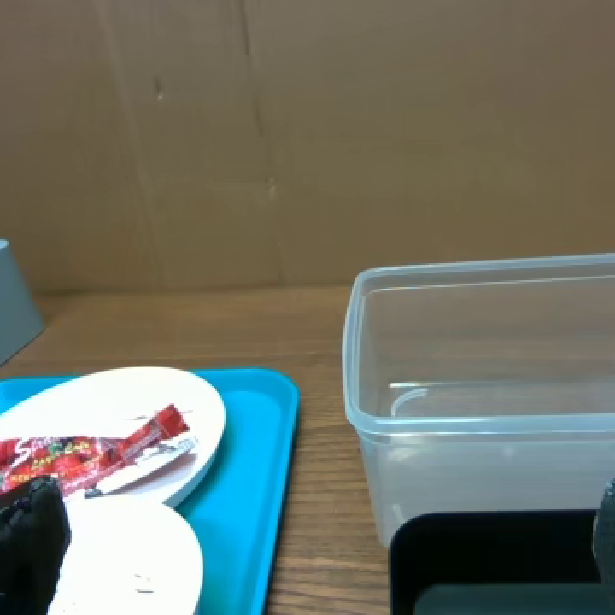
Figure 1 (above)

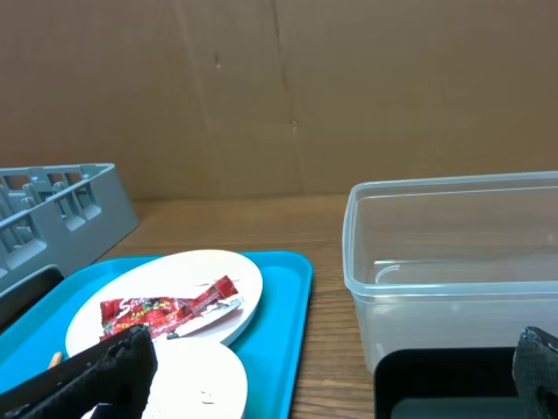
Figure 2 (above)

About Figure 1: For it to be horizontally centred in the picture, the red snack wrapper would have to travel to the right.
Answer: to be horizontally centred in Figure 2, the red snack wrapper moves right.
